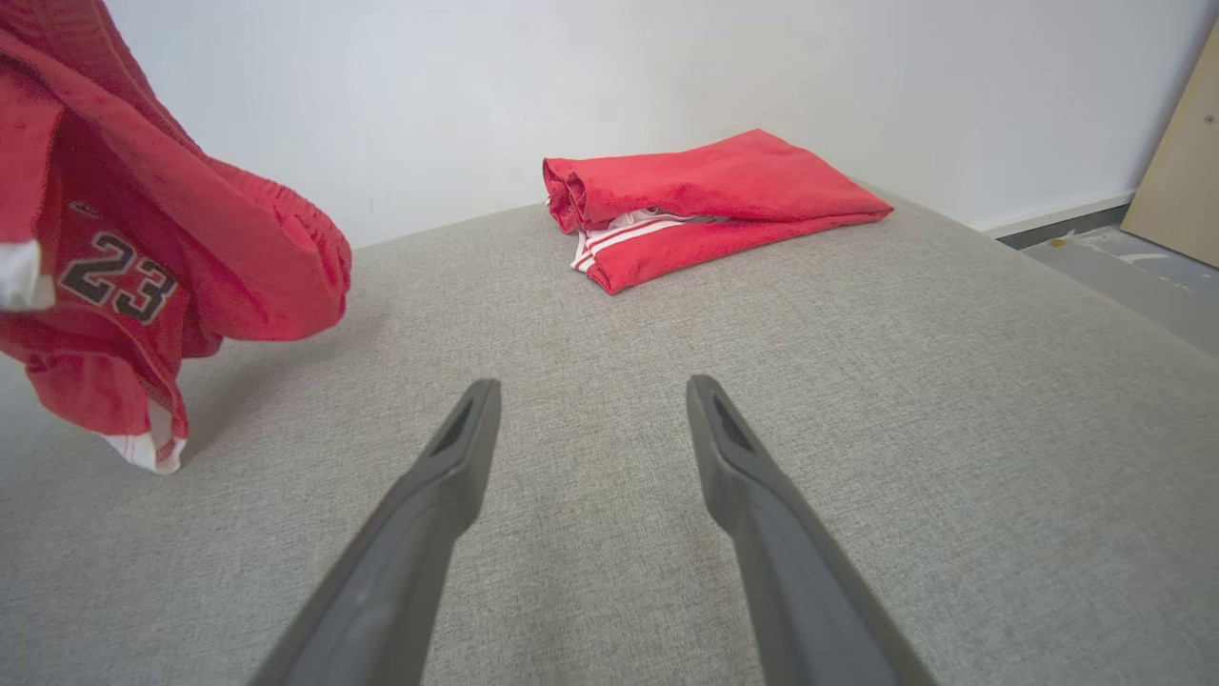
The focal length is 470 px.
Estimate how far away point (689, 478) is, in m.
0.179
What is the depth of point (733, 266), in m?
0.280
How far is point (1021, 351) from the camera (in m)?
0.204
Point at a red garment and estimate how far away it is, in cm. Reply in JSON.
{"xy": [738, 193], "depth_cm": 29.5}
